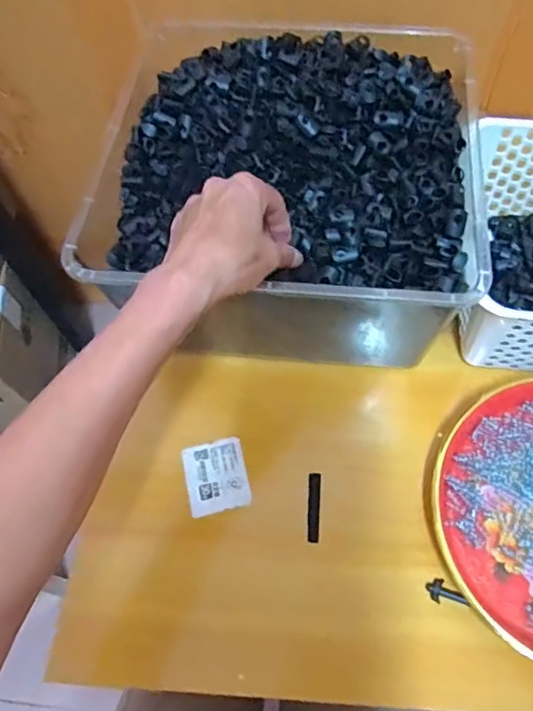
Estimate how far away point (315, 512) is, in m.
0.448
